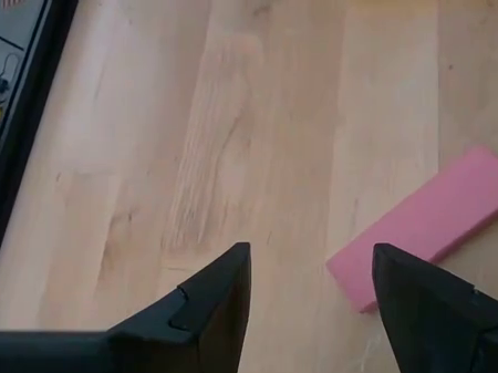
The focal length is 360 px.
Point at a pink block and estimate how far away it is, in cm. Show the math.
Position in the image: (476, 189)
Edges: (406, 198), (447, 253)
Size in the image = √((447 - 406)² + (253 - 198)²) = 69 px
True size ≈ 2.5 cm
Depth = focal length · true size / size in the image = 360 · 2.5 / 69 = 13.0 cm
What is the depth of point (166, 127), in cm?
22.6
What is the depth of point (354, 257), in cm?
14.1
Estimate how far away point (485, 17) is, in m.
0.159
